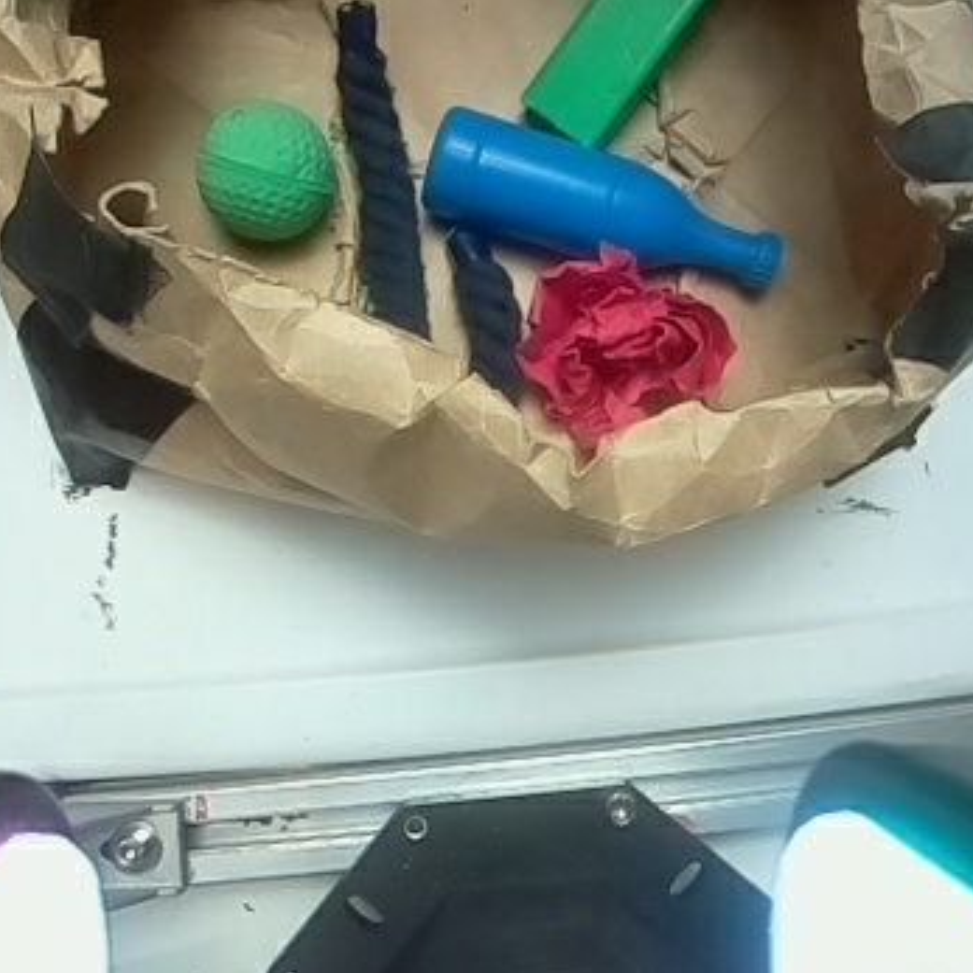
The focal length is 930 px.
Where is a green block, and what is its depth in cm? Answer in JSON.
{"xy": [621, 43], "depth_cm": 28.1}
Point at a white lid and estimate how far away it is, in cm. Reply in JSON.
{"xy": [483, 615], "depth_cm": 28.8}
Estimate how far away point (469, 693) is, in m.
0.286
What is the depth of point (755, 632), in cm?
28.6
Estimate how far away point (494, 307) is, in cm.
28.5
